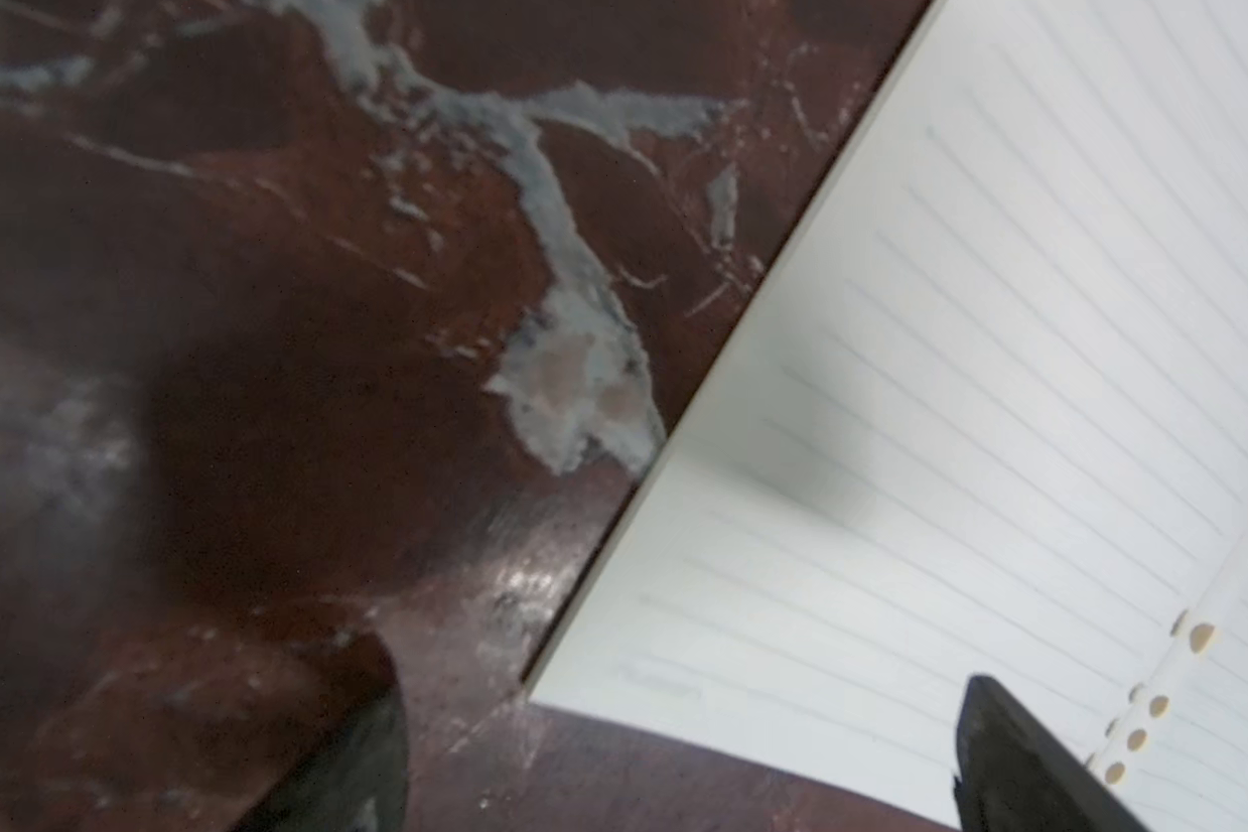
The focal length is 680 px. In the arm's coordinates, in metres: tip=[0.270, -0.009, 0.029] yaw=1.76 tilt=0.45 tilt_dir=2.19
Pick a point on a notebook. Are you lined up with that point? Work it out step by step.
Notebook: at (1190, 243)
Spot straight below the gripper: (646, 638)
Offset right in the image ≈ 0.114 m
Offset up in the image ≈ 0.051 m
Image right, in the arm's axes = (cos(yaw), sin(yaw)) = (cos(1.76), sin(1.76)) = (-0.188, 0.982)
Image up, in the arm's axes = (-sin(yaw), cos(yaw)) = (-0.982, -0.188)
Move = offset right * image right + offset up * image up = 0.114 * (-0.188, 0.982) + 0.051 * (-0.982, -0.188) = (-0.072, 0.102) m
Goal = tip + move = (0.270, -0.009) + (-0.072, 0.102) = (0.198, 0.093) m
Distance to move = sqrt((-0.072)^2 + 0.102^2) = 0.125 m
Lined up (within 0.02 m)? 0.125 >= 0.02, so no
